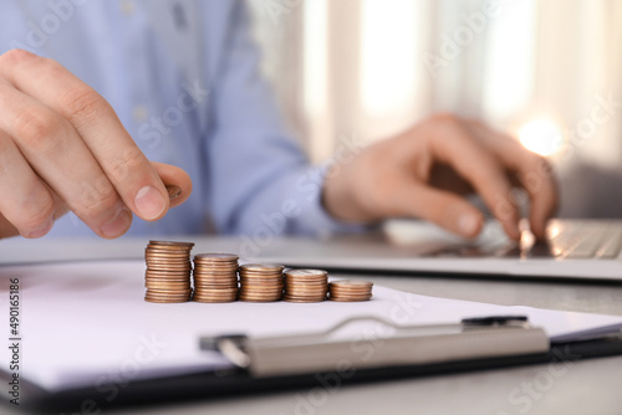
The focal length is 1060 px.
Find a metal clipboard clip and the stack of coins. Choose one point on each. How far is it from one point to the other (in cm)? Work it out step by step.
Metal clipboard clip: at (382, 348), depth: about 35.2 cm
Stack of coins: at (168, 272), depth: about 41.9 cm
Offset in the image plane: about 8.3 cm
Depth offset = 41.9 - 35.2 = 6.7 cm
Total distance = sqrt(offset in the image plane^2 + depth offset^2) = sqrt(8.3^2 + 6.7^2) = 10.7 cm
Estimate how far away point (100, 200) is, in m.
0.454
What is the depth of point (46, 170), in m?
0.451
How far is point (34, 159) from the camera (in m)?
0.451
